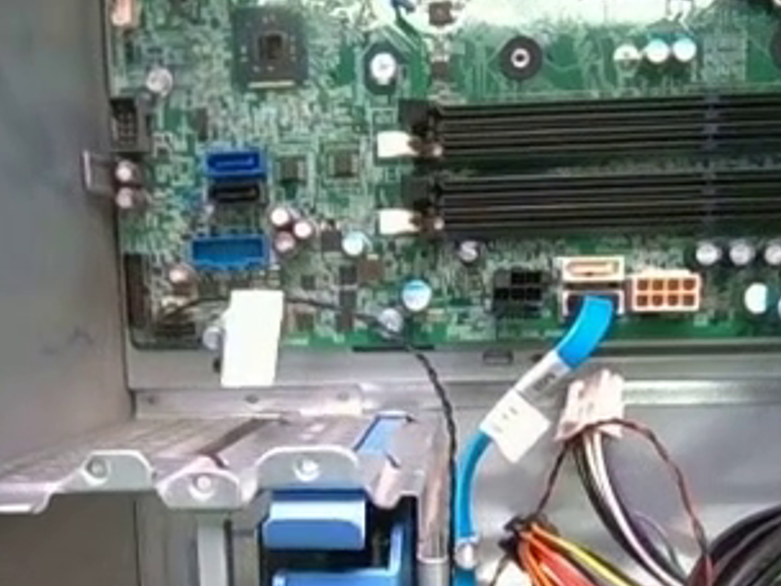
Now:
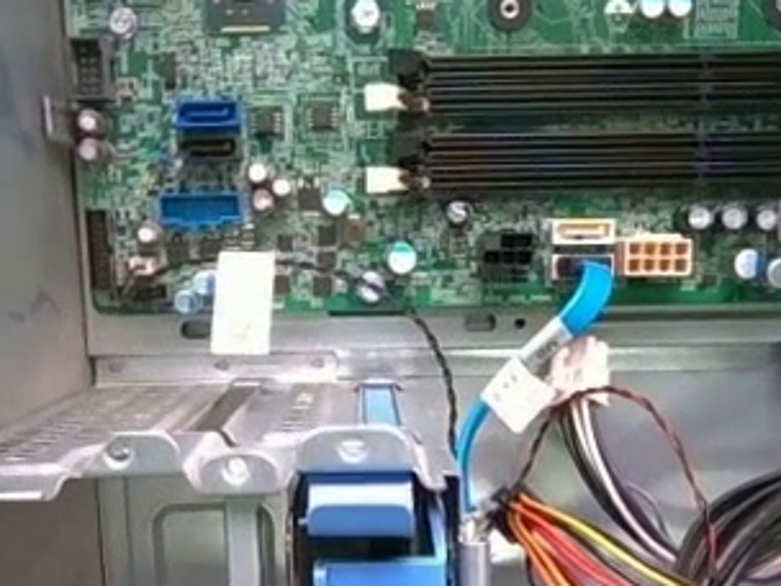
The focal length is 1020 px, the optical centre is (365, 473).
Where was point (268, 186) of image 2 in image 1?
[290, 229]
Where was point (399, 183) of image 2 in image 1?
[410, 225]
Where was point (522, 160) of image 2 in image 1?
[533, 201]
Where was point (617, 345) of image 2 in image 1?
[634, 379]
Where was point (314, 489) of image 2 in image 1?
[275, 505]
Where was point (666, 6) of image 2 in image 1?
[671, 51]
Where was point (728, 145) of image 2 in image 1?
[735, 183]
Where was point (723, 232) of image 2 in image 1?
[732, 268]
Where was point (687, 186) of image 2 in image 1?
[696, 223]
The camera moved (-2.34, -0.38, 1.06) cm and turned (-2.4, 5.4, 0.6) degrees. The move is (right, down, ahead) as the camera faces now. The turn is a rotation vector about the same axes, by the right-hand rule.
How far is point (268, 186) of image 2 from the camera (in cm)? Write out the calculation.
Match in image 1: (290, 229)
Lens distortion: small
Corrected for the turn = (290, 229) rotated by (2.4, -5.4, -0.6) degrees = (188, 182)
Disparity in x = 188 - 268 = -80 px
Pixels from centre = 188 - 365 = -177 px
Depth = (focal length × move right - pixels from centre × move ahead) / disparity = (1020 × (-2.34) - (-177) × 1.06) / (-80) = (-2386.8 - (-187.62)) / (-80) = -2199.18 / (-80) = 27.5 cm
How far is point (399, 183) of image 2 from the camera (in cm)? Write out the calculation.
Match in image 1: (410, 225)
Lens distortion: small
Corrected for the turn = (410, 225) rotated by (2.4, -5.4, -0.6) degrees = (311, 179)
Disparity in x = 311 - 399 = -88 px
Pixels from centre = 311 - 365 = -54 px
Depth = (focal length × move right - pixels from centre × move ahead) / disparity = (1020 × (-2.34) - (-54) × 1.06) / (-88) = (-2386.8 - (-57.24)) / (-88) = -2329.56 / (-88) = 26.5 cm
